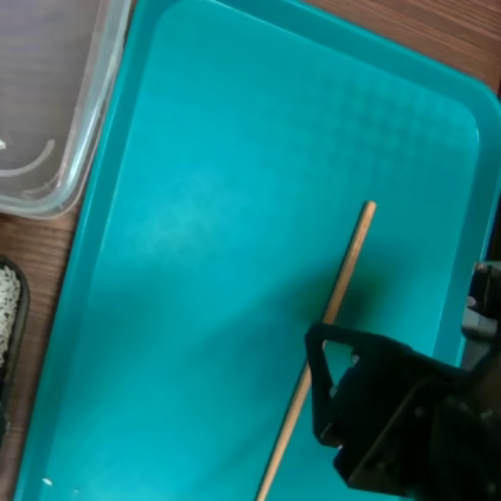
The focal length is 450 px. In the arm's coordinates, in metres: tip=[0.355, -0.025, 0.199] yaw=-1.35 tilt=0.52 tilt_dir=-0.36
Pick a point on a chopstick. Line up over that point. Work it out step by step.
Chopstick: at (366, 215)
Where the gripper would land: (122, 294)
Error right in the image ~ 0.177 m
Error up in the image ~ 0.055 m
Image right, in the arm's axes = (cos(yaw), sin(yaw)) = (cos(-1.35), sin(-1.35)) = (0.219, -0.976)
Image up, in the arm's axes = (-sin(yaw), cos(yaw)) = (0.976, 0.219)
Move = error right * image right + error up * image up = 0.177 * (0.219, -0.976) + 0.055 * (0.976, 0.219) = (0.092, -0.161) m
Target = tip + move = (0.355, -0.025) + (0.092, -0.161) = (0.447, -0.186) m
Distance to move = sqrt(0.092**2 + (-0.161)**2) = 0.185 m
Lined up before the move (within 0.02 m)? 0.185 >= 0.02, so no
